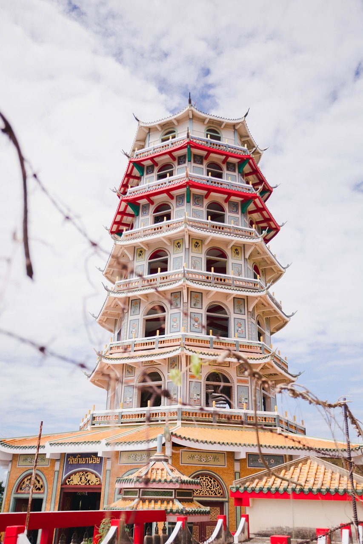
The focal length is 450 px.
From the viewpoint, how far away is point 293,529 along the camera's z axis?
7.19 m

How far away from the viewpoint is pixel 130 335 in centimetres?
2102

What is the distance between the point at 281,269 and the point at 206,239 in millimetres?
5073

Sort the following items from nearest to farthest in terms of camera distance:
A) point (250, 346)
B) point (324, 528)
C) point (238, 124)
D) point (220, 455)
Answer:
point (324, 528) < point (220, 455) < point (250, 346) < point (238, 124)

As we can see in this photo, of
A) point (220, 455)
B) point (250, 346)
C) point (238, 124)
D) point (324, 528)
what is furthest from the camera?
point (238, 124)

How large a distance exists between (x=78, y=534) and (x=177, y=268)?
11908 millimetres

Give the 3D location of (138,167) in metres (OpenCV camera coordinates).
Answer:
(-2.46, -5.93, 25.53)

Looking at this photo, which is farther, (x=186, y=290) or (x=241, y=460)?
(x=186, y=290)

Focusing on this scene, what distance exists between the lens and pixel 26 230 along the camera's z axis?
1.60 metres

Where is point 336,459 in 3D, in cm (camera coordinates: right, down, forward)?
(561, 677, 1625)

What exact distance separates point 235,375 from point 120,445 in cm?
644

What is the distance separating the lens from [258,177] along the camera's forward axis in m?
26.5

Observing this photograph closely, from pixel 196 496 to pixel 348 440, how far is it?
11141 millimetres

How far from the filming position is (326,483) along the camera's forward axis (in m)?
7.71

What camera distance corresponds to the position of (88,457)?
647 inches

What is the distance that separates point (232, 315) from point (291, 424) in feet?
17.7

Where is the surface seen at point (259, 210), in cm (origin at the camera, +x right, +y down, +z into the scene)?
(432, -342, 2483)

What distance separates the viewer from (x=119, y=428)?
697 inches

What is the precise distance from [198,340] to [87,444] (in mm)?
6073

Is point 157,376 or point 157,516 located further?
point 157,376

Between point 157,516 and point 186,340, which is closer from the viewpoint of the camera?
point 157,516

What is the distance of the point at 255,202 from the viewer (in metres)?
24.2

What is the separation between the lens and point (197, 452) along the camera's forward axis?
15.8 meters
